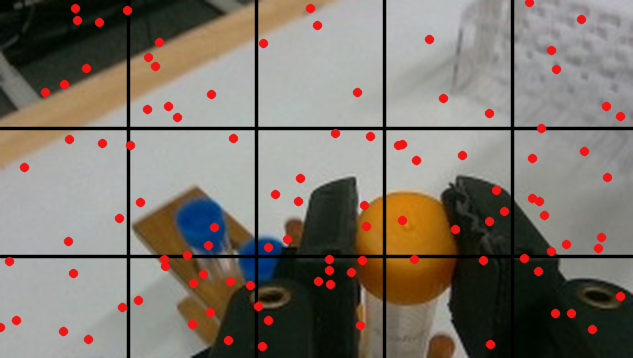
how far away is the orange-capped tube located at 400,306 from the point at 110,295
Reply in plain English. Around 26.1 cm, point to point.
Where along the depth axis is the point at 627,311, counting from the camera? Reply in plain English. I'd estimate 6.4 cm.
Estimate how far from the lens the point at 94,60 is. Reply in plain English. It's 169.4 cm away.
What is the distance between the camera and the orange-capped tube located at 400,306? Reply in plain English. It's roughly 8.7 cm from the lens.
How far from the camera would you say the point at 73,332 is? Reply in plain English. Depth: 28.8 cm.
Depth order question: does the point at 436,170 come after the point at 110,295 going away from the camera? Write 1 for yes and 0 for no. 1
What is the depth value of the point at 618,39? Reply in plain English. I'd say 33.6 cm.
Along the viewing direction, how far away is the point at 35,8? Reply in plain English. It's roughly 198.1 cm from the lens.
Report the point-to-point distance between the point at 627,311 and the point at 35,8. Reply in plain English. Looks like 230.6 cm.
